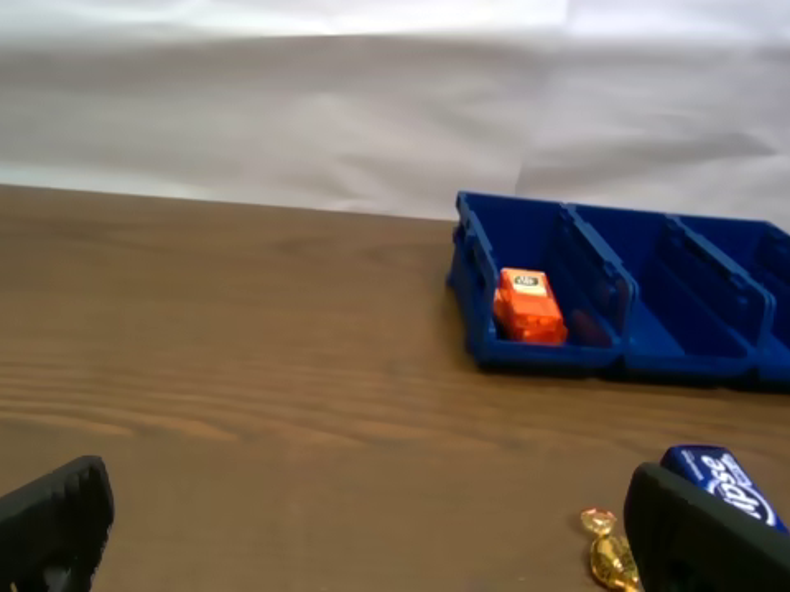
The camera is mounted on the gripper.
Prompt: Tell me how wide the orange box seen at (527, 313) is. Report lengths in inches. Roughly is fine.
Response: ~2in

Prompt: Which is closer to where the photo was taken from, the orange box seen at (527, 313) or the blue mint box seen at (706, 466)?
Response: The blue mint box

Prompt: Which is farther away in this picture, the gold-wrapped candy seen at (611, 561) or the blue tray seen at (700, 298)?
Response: The blue tray

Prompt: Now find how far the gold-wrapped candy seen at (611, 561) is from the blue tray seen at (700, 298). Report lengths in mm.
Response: ~258mm

